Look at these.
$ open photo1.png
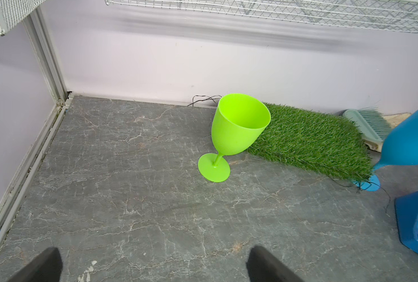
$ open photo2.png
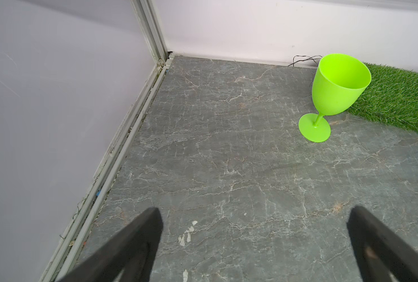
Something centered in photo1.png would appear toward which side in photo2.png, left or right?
right

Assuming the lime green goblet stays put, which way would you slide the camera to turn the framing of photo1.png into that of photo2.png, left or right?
left

